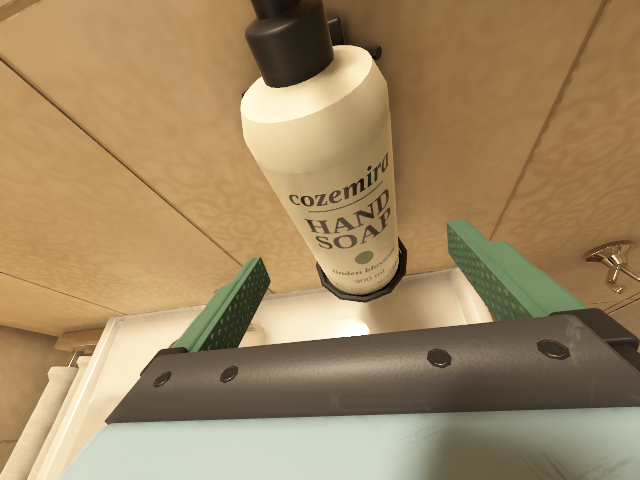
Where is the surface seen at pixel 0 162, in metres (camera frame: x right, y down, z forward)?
(-0.238, -0.058, 0.185)

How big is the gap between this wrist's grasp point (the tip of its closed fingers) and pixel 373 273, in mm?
34

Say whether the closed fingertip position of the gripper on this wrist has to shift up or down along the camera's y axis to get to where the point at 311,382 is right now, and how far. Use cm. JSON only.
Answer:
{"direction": "down", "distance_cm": 2.3}

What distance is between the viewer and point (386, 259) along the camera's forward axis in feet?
0.56

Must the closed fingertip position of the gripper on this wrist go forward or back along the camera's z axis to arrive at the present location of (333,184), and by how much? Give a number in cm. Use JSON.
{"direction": "back", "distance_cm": 4.8}

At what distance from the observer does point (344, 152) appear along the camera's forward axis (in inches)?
3.69

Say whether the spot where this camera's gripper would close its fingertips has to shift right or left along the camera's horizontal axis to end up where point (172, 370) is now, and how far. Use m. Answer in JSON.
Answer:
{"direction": "left", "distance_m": 0.060}

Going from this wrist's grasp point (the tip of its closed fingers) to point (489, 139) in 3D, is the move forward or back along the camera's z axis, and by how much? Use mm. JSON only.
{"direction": "forward", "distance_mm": 28}

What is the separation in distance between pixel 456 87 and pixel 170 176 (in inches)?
8.37

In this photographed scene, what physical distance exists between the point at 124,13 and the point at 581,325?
0.672 feet

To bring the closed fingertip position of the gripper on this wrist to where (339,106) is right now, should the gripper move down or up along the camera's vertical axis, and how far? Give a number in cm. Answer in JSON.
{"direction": "up", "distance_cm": 5.5}

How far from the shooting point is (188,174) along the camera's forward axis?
19.8 cm

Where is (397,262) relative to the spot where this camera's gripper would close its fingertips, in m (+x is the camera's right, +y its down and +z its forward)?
(0.045, 0.009, 0.049)

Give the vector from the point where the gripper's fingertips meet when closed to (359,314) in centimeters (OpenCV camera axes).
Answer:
(3.9, 9.8, 20.4)

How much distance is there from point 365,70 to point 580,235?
34.6cm

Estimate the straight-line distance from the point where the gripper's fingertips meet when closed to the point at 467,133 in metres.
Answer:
0.12

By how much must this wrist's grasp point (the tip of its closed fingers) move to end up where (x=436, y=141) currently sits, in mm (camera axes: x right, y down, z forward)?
(66, -80, 28)

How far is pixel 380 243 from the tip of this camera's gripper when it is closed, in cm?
2.0

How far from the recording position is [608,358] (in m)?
0.04

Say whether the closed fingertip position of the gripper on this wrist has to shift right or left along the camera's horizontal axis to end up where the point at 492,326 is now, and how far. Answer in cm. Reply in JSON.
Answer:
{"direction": "right", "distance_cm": 2.1}
